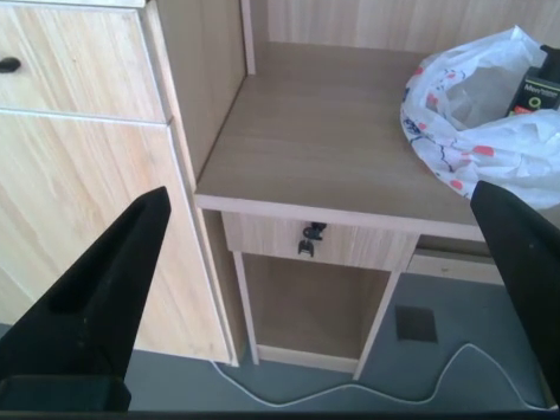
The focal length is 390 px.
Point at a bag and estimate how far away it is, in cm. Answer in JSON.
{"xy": [523, 153], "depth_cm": 47.6}
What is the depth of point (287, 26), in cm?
76.6
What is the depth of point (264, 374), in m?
1.02
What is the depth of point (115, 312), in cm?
9.1
